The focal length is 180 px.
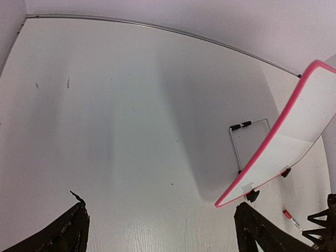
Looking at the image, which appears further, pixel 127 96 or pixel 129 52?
pixel 129 52

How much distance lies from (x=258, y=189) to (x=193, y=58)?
0.358m

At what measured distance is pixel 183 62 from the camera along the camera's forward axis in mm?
408

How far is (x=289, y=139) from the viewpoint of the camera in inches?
8.19

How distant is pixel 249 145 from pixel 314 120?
186 mm

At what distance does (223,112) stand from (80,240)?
1.240 feet

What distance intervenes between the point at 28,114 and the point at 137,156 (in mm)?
209

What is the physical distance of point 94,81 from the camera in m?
0.314

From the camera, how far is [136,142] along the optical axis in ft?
0.992

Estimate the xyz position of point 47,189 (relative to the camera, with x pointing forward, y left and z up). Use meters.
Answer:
(0.225, 0.181, -0.104)

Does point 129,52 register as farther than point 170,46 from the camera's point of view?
No

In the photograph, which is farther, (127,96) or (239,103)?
(239,103)

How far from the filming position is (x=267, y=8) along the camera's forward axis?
38.8 cm

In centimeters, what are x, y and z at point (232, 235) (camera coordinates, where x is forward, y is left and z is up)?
(30.0, -14.3, -23.1)

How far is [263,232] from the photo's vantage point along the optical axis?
61mm

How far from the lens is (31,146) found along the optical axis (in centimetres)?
23.7

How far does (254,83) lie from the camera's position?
0.487 m
